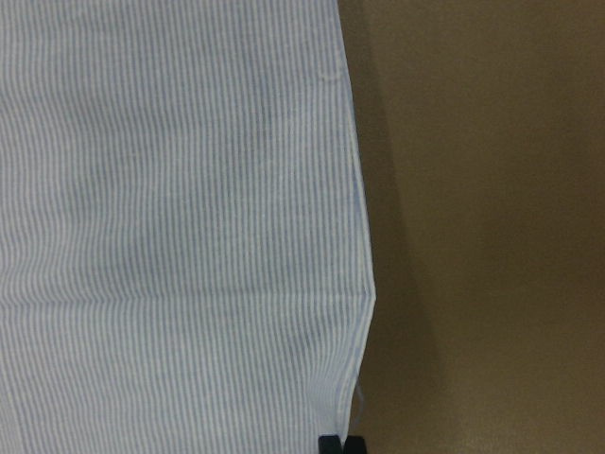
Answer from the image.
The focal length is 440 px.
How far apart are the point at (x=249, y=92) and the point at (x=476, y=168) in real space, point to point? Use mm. 94
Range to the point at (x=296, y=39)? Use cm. 16.9
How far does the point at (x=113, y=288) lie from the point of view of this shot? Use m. 0.181
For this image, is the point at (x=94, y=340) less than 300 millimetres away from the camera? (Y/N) Y
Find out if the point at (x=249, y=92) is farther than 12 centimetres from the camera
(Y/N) Y
